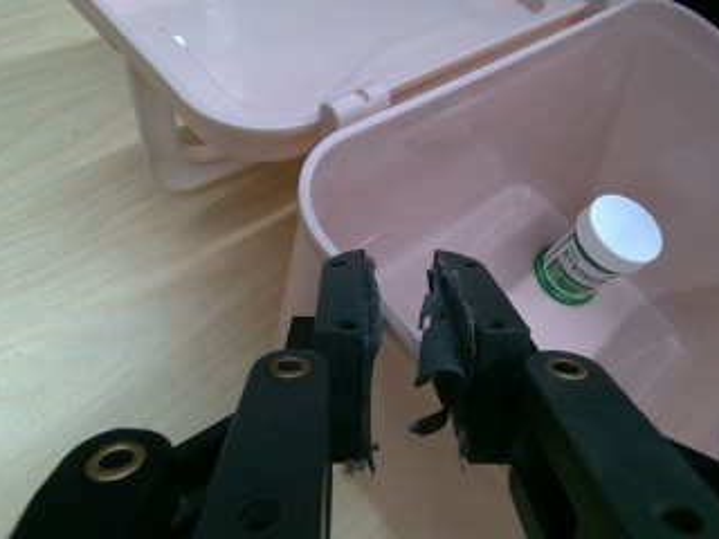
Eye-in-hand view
[INFO] width (the white cap): 3.7 centimetres
[INFO] more distant of the lid at (x=246, y=61) / the white cap: The white cap
